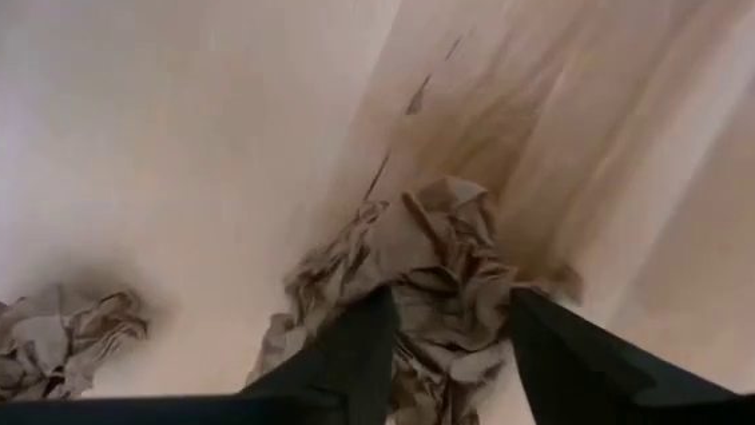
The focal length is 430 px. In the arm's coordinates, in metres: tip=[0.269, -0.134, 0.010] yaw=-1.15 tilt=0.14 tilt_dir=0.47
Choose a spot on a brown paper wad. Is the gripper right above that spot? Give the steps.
Brown paper wad: pixel (433, 275)
Going straight down, the gripper lands at: (456, 306)
Offset right in the picture ≈ -0.005 m
Offset up in the picture ≈ 0.008 m
Picture right, in the arm's axes = (cos(yaw), sin(yaw)) = (cos(-1.15), sin(-1.15)) = (0.408, -0.913)
Picture up, in the arm's axes = (-sin(yaw), cos(yaw)) = (0.913, 0.408)
Move = offset right × picture right + offset up × picture up = -0.005 × (0.408, -0.913) + 0.008 × (0.913, 0.408) = (0.005, 0.008) m
Target = tip + move = (0.269, -0.134) + (0.005, 0.008) = (0.274, -0.126) m
Length of the move = √(0.005² + 0.008²) = 0.009 m
Lined up (within 0.02 m)? 0.009 < 0.02, so yes
